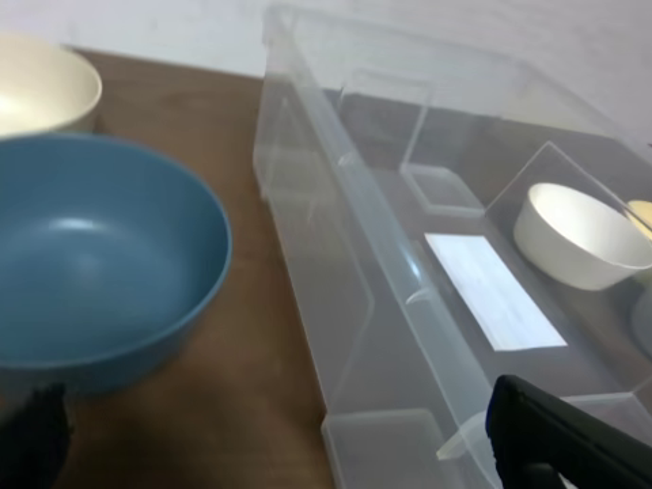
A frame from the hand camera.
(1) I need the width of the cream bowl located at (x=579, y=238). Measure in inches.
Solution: Around 4.0 inches across.
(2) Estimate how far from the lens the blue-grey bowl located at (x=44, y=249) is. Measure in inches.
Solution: The camera is 11.2 inches from the blue-grey bowl located at (x=44, y=249).
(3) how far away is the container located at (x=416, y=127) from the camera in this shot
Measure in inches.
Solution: It's 17.5 inches away.
